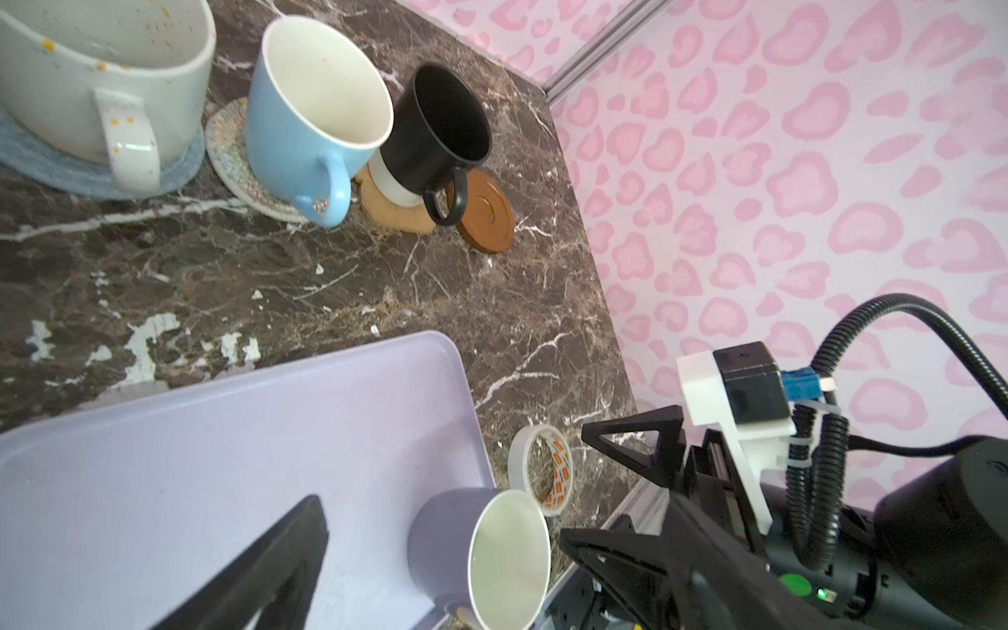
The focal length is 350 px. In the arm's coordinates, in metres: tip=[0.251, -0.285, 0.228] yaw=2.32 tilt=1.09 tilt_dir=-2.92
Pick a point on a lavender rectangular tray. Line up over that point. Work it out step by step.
Lavender rectangular tray: pixel (142, 489)
Where the gripper would land: (264, 496)
Offset right in the image ≈ -0.063 m
Offset up in the image ≈ 0.005 m
Image right, in the arm's axes = (cos(yaw), sin(yaw)) = (cos(2.32), sin(2.32)) = (-0.681, 0.732)
Image up, in the arm's axes = (-sin(yaw), cos(yaw)) = (-0.732, -0.681)
Move = offset right × image right + offset up × image up = -0.063 × (-0.681, 0.732) + 0.005 × (-0.732, -0.681) = (0.039, -0.050) m
Target = tip + move = (0.251, -0.285) + (0.039, -0.050) = (0.290, -0.335) m
Length of the move = √(0.039² + (-0.050)²) = 0.063 m
Lined up to begin with (within 0.02 m)? 0.063 ≥ 0.02, so no
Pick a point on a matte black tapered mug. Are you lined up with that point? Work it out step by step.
Matte black tapered mug: pixel (436, 145)
Where the gripper would land: (264, 496)
Offset right in the image ≈ 0.046 m
Offset up in the image ≈ 0.246 m
Image right, in the arm's axes = (cos(yaw), sin(yaw)) = (cos(2.32), sin(2.32)) = (-0.681, 0.732)
Image up, in the arm's axes = (-sin(yaw), cos(yaw)) = (-0.732, -0.681)
Move = offset right × image right + offset up × image up = 0.046 × (-0.681, 0.732) + 0.246 × (-0.732, -0.681) = (-0.211, -0.134) m
Target = tip + move = (0.251, -0.285) + (-0.211, -0.134) = (0.040, -0.419) m
Length of the move = √((-0.211)² + (-0.134)²) = 0.250 m
Lined up (within 0.02 m)? 0.250 ≥ 0.02, so no
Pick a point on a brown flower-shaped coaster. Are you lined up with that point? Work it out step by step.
Brown flower-shaped coaster: pixel (407, 219)
Where the gripper would land: (264, 496)
Offset right in the image ≈ 0.078 m
Offset up in the image ≈ 0.247 m
Image right, in the arm's axes = (cos(yaw), sin(yaw)) = (cos(2.32), sin(2.32)) = (-0.681, 0.732)
Image up, in the arm's axes = (-sin(yaw), cos(yaw)) = (-0.732, -0.681)
Move = offset right × image right + offset up × image up = 0.078 × (-0.681, 0.732) + 0.247 × (-0.732, -0.681) = (-0.234, -0.111) m
Target = tip + move = (0.251, -0.285) + (-0.234, -0.111) = (0.017, -0.396) m
Length of the move = √((-0.234)² + (-0.111)²) = 0.259 m
Lined up (within 0.02 m)? 0.259 ≥ 0.02, so no
